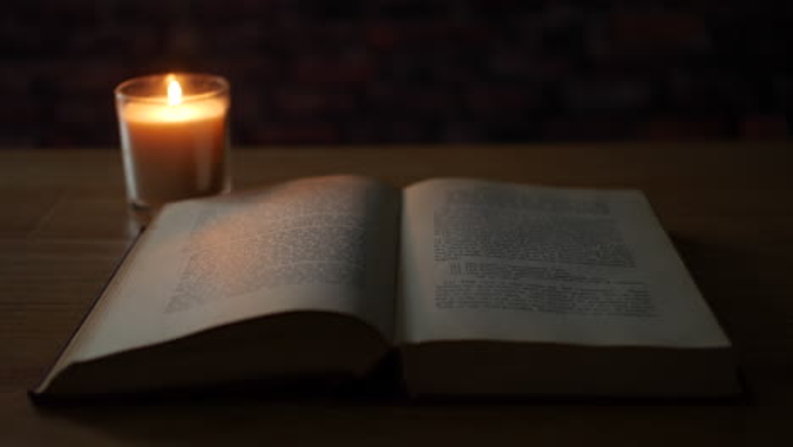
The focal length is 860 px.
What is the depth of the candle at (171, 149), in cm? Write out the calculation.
Endpoints: (143, 76), (143, 225)
Real span: about 15.5 cm
Span in pixels = 225 - 76 = 149 px
Depth = focal length * real span / span in pixels = 860 * 15.5 / 149 = 89.5 cm
